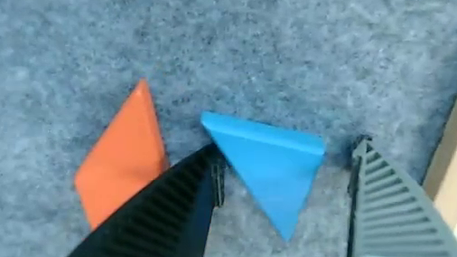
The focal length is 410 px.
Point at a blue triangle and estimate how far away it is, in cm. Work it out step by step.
Location: (267, 157)
Endpoints: (241, 179), (304, 133)
Span in pixels = sqrt((304 - 241)**2 + (179 - 133)**2) = 78 px
Real span ~ 2.2 cm
Distance = focal length * real span / span in pixels = 410 * 2.2 / 78 = 11.6 cm
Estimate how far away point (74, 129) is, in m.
0.115
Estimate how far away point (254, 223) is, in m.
0.128
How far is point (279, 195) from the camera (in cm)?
11.4
